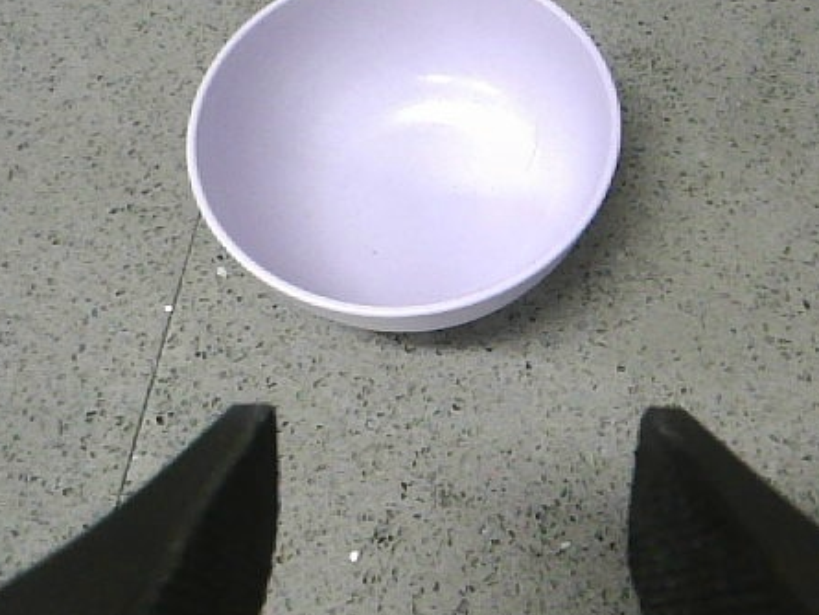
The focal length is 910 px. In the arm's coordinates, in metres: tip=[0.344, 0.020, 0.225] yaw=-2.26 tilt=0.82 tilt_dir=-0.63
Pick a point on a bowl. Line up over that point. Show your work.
Bowl: pixel (407, 127)
Where the gripper would land: (479, 594)
Gap right in the image ≈ -0.027 m
Gap up in the image ≈ 0.162 m
Image right, in the arm's axes = (cos(yaw), sin(yaw)) = (cos(-2.26), sin(-2.26)) = (-0.636, -0.772)
Image up, in the arm's axes = (-sin(yaw), cos(yaw)) = (0.772, -0.636)
Move = gap right × image right + gap up × image up = -0.027 × (-0.636, -0.772) + 0.162 × (0.772, -0.636) = (0.142, -0.082) m
Target = tip + move = (0.344, 0.020) + (0.142, -0.082) = (0.486, -0.062) m
Length of the move = √(0.142² + (-0.082)²) = 0.164 m
Already lined up (within 0.02 m)? 0.164 ≥ 0.02, so no
